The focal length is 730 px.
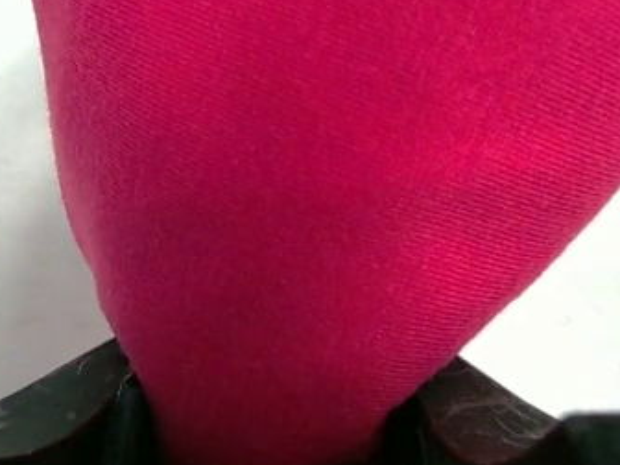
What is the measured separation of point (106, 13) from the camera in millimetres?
78

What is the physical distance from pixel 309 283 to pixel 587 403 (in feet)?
0.979

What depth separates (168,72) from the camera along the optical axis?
0.258 feet

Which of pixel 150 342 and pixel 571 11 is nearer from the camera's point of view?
pixel 571 11

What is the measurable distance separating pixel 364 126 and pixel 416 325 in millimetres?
25

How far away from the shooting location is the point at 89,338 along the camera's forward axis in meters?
0.276

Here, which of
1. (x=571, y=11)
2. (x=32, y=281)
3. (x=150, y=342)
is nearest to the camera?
(x=571, y=11)

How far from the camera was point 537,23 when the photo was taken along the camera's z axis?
72 mm

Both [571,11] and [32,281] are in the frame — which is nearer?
[571,11]

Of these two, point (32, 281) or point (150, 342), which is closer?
point (150, 342)

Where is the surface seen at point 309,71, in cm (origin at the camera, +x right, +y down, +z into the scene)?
(0.0, -1.7, 7.6)

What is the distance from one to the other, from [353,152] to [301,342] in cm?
2.4

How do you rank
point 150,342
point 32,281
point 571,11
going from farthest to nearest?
1. point 32,281
2. point 150,342
3. point 571,11

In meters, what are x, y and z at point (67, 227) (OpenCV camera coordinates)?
(-0.091, -0.002, 0.271)

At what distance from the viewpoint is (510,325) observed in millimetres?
328

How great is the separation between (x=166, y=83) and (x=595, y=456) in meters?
0.059

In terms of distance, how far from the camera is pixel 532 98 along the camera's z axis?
0.075m

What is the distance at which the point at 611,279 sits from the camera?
34.2 centimetres

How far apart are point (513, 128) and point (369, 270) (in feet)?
0.073

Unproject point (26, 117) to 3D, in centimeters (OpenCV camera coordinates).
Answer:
(-10.4, -4.2, 26.5)

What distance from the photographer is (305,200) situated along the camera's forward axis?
80 millimetres

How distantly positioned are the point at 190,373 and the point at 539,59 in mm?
57

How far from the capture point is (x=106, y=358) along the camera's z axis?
0.103 m
